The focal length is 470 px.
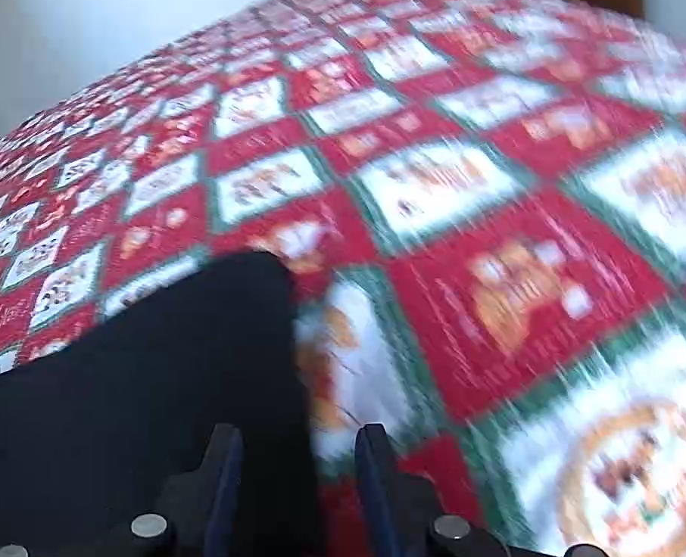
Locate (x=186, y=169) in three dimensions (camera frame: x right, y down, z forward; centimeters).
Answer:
(-14.8, -10.7, 42.1)

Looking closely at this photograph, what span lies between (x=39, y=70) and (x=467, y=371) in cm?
265.4

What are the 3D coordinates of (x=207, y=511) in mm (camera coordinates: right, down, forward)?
(-27, 47, 82)

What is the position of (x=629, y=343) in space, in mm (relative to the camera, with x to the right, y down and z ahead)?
(98, 20, 135)

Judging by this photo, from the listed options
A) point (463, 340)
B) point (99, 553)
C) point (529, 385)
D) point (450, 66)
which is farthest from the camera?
point (450, 66)

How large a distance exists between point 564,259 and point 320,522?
0.139 meters

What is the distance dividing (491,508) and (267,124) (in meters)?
0.414

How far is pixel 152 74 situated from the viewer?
921mm

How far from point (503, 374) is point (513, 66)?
349mm

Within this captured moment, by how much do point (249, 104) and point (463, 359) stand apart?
446 mm

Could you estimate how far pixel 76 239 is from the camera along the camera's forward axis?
0.413 meters

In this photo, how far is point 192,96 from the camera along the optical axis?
61.9 cm

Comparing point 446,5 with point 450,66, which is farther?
point 446,5

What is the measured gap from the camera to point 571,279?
16.8 cm

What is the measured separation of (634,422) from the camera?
11.7 cm

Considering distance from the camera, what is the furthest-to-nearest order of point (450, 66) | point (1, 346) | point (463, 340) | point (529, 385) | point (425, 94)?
point (450, 66)
point (425, 94)
point (1, 346)
point (463, 340)
point (529, 385)

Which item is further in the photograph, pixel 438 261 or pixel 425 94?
pixel 425 94

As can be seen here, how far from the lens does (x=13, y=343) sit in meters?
0.311

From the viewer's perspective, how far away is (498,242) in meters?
0.203

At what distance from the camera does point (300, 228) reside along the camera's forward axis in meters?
0.278

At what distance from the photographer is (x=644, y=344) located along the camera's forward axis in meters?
0.131

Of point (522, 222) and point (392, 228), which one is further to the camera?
point (392, 228)

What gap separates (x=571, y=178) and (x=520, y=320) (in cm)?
9.6
